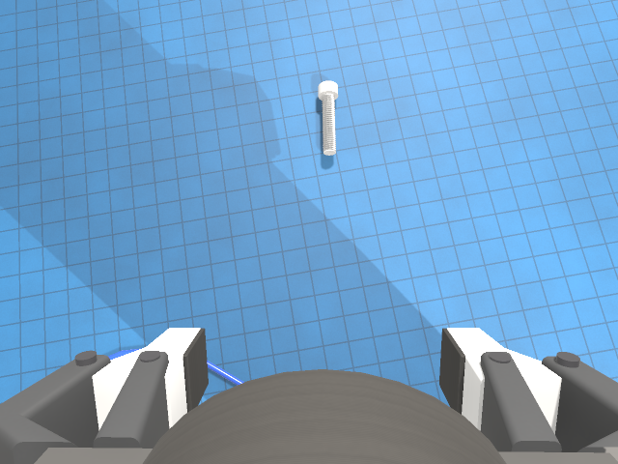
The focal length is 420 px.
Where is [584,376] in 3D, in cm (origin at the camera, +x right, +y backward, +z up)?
(5.8, -8.7, -3.0)

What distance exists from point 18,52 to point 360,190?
9.81 inches

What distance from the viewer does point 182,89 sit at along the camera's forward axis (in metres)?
0.271

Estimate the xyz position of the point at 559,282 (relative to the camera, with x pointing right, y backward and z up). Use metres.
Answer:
(0.142, -0.236, -0.029)

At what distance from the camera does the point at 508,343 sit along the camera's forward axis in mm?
229

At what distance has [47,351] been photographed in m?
0.237

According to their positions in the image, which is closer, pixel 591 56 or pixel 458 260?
pixel 458 260

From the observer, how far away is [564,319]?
9.09 inches

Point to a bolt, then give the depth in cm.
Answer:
(328, 115), 25.3 cm

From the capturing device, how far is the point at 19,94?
27.5 cm

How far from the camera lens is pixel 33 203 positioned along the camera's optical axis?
0.257 metres

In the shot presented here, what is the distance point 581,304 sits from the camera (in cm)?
23.3

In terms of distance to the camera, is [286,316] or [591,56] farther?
[591,56]

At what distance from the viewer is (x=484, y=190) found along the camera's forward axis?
249mm

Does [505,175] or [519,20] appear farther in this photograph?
[519,20]

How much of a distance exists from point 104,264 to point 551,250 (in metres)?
0.261

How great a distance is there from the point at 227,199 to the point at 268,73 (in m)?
0.089

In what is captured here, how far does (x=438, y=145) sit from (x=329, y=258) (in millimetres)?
98
